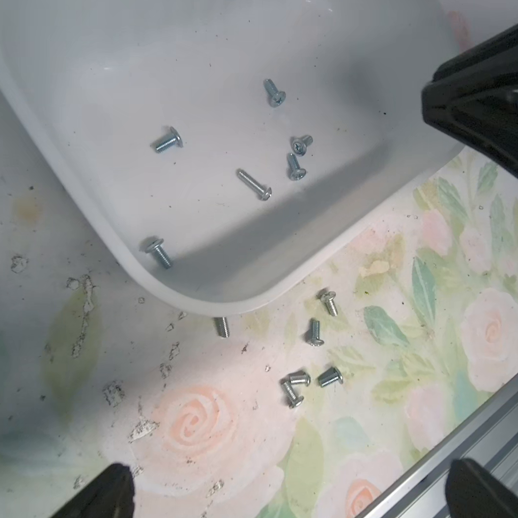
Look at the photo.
The TCP, moving up or down in the tool frame to center on the screw at (244, 176), needs to go 1.7 inches up.
Relative to the gripper, the screw at (244, 176) is on the left.
Ignoring sideways offset, the screw at (244, 176) is ahead of the fingertips along the tool axis by 6.1 inches.
